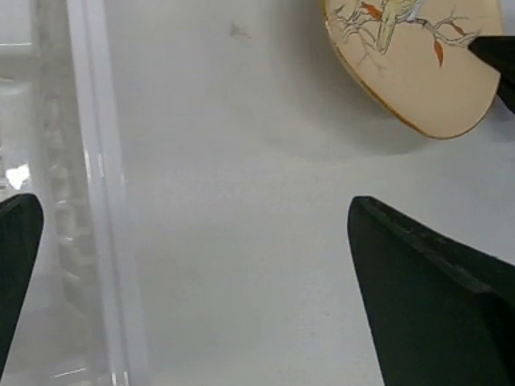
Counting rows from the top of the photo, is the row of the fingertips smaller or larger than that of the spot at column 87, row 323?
The row number is smaller for the fingertips.
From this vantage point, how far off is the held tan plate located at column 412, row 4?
The held tan plate located at column 412, row 4 sits about 403 millimetres away.
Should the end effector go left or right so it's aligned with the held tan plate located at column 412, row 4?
I'm going with right.
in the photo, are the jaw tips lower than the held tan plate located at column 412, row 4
Yes.
